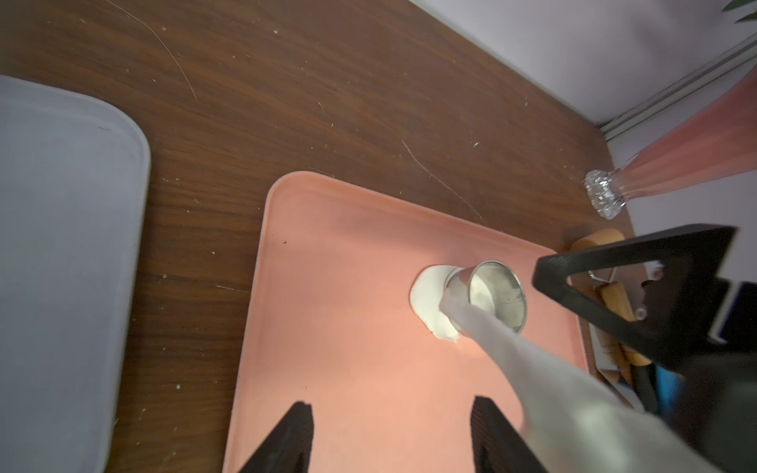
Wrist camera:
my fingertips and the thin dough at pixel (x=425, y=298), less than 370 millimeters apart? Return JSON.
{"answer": true}

